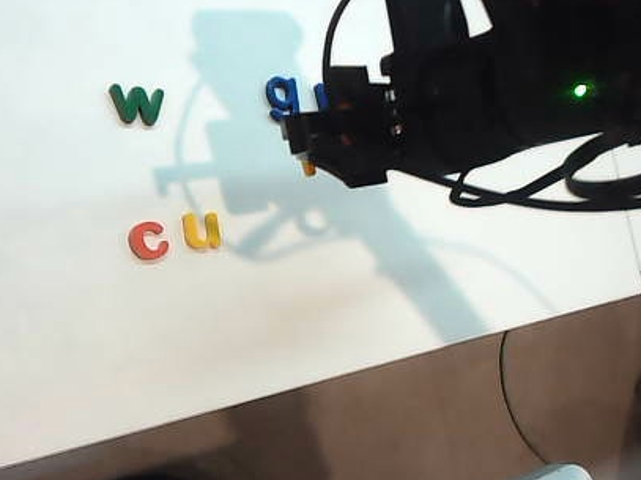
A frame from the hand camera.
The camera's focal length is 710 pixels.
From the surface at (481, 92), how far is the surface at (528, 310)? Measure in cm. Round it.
Best guess: 33 cm.
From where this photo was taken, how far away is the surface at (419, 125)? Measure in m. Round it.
Estimated at 0.34 m.
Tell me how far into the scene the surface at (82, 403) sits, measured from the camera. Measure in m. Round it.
About 0.42 m.
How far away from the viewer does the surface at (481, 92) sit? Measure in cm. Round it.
Depth: 31 cm.
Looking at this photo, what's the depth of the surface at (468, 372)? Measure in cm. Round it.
Roughly 153 cm.
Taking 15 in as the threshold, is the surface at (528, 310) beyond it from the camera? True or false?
true
